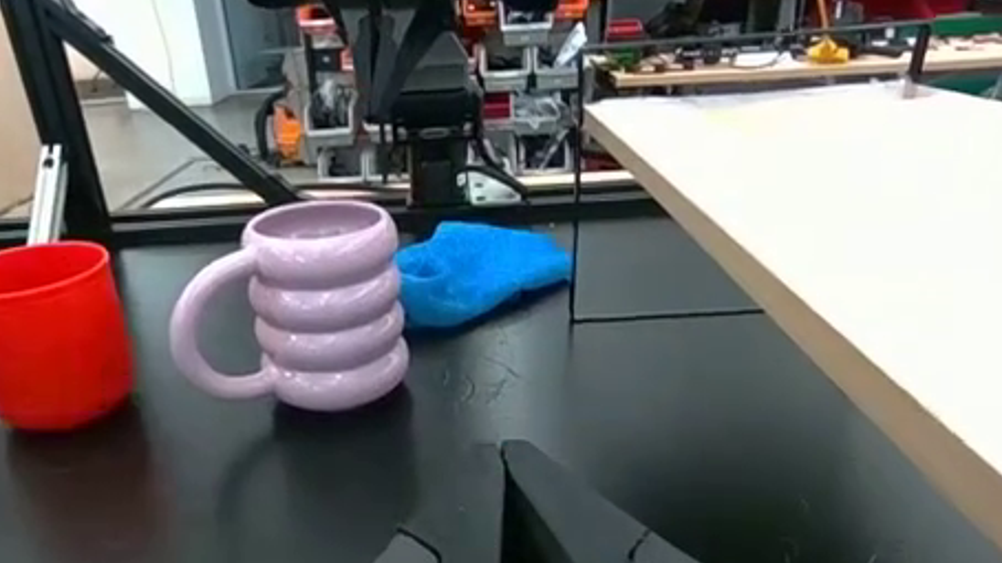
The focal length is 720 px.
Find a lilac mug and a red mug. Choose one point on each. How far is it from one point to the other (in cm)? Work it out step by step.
Lilac mug: pixel (314, 257), depth ≈ 36.9 cm
Red mug: pixel (23, 303), depth ≈ 37.0 cm
Difference in the image plane ≈ 15.4 cm
Depth difference = 37.0 − 36.9 = 0.1 cm
Total distance = √(difference in the image plane² + depth difference²) = √(15.4² + 0.1²) = 15.4 cm
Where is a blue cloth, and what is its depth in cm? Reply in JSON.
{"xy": [484, 263], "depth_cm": 54.8}
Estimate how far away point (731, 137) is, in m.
0.327
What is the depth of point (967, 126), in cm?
31.4
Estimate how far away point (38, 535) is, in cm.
33.6
